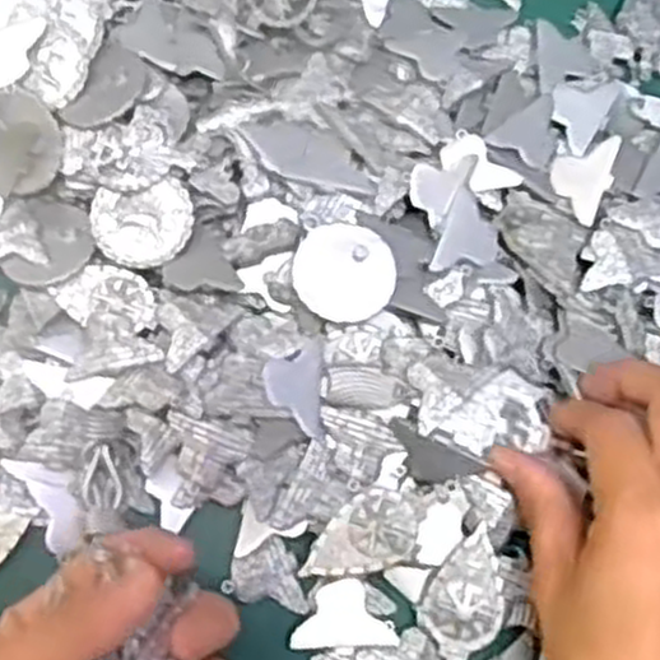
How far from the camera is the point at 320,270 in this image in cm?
36.9

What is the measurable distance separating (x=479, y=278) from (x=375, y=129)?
0.235 ft

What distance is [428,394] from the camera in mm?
364

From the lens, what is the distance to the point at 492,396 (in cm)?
36.8

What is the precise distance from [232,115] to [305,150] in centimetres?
3.1

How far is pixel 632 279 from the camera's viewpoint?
15.57 inches

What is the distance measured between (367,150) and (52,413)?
0.511 feet

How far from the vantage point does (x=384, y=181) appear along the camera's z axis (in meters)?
0.392

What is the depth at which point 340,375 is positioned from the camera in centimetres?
37.3

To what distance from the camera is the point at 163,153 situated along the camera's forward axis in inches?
14.50

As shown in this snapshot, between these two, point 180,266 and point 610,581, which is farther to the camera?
point 180,266

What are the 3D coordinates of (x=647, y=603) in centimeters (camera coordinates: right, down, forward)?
(9.1, 7.8, 30.7)

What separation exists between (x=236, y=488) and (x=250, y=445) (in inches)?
0.66

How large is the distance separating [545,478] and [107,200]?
0.598 feet

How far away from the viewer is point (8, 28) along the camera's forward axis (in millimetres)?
374

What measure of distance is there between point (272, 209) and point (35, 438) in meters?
0.122

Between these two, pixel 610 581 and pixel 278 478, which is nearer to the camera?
pixel 610 581

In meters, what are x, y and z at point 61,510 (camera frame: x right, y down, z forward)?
(-0.097, 0.065, 0.362)

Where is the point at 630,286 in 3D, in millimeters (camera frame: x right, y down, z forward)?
(112, -17, 395)

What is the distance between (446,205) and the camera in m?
0.391

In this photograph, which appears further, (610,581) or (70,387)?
(70,387)
